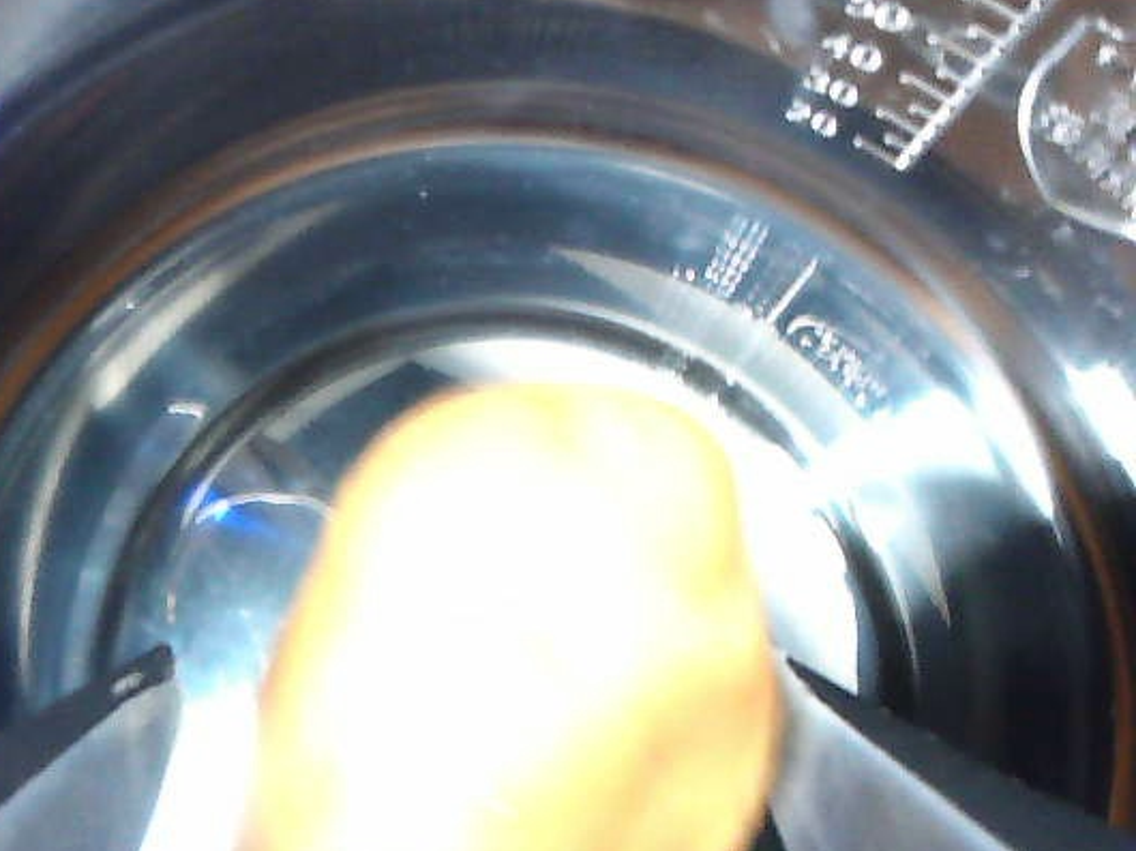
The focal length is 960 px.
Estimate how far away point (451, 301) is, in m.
0.165
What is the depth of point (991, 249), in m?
0.119
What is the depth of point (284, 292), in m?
0.158
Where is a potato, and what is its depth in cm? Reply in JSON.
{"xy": [515, 704], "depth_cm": 9.4}
